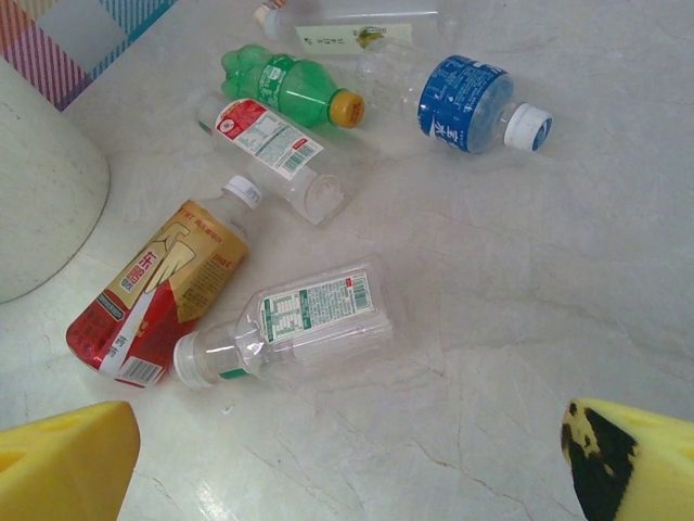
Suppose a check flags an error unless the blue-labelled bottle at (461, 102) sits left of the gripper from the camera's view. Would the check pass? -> No
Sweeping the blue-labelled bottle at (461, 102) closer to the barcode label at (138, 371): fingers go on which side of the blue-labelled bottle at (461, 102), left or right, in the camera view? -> Right
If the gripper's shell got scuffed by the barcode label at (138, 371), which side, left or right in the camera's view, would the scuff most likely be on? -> Left
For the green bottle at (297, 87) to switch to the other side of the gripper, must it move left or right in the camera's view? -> Right
